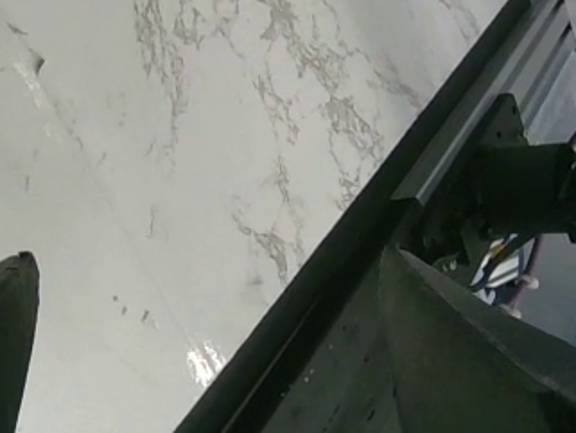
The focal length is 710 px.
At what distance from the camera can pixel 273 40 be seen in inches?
14.22

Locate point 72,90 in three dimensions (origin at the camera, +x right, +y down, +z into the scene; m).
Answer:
(-0.083, -0.049, 0.263)

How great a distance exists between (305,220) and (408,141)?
0.14m

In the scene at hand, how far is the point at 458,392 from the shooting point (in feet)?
0.34

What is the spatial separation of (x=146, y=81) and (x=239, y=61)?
0.06 m

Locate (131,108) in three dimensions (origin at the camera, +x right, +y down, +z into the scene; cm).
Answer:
(-6.5, -4.5, 28.6)

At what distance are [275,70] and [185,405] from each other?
0.17 metres

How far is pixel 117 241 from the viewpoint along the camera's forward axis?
27.9cm

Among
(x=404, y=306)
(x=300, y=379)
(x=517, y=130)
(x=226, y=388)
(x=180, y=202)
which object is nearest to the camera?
(x=404, y=306)

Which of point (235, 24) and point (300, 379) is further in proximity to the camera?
point (300, 379)

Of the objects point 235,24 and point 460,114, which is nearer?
point 235,24

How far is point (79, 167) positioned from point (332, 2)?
205 millimetres

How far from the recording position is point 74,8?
0.27m

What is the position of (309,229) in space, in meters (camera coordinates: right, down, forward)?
(0.011, 0.006, 0.380)

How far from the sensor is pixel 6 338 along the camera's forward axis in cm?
12.2

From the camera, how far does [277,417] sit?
35.1 centimetres

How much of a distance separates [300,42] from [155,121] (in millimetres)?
118

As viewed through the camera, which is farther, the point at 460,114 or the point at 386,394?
the point at 460,114

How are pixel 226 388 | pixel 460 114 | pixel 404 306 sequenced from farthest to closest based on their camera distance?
1. pixel 460 114
2. pixel 226 388
3. pixel 404 306

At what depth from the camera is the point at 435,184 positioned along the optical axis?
48.5 centimetres

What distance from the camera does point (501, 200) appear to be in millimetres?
498

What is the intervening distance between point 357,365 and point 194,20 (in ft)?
0.70

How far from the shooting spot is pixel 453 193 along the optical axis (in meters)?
0.49
